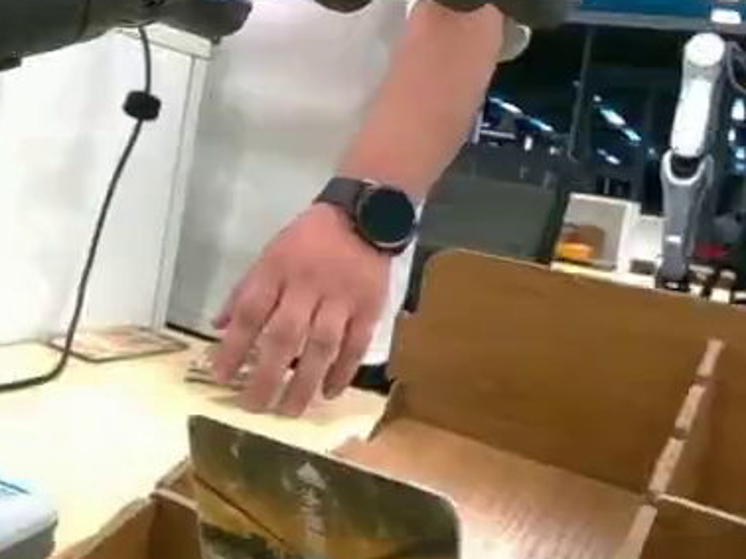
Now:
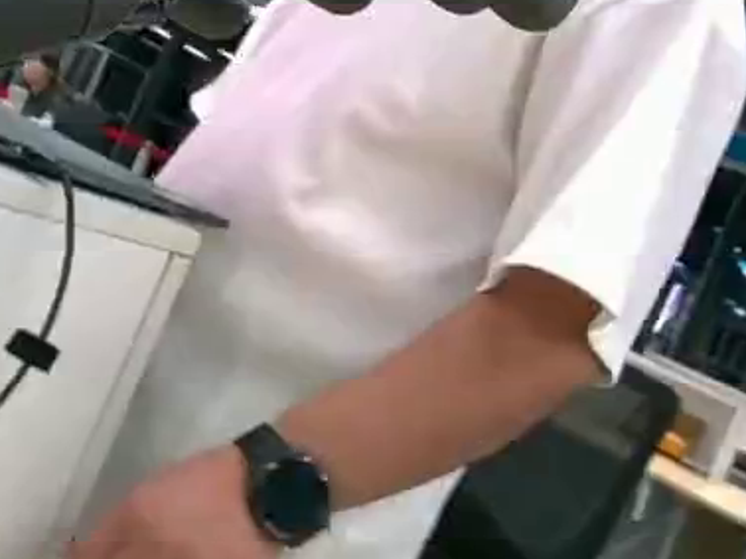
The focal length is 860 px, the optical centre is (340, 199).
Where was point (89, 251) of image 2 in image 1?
[154, 54]
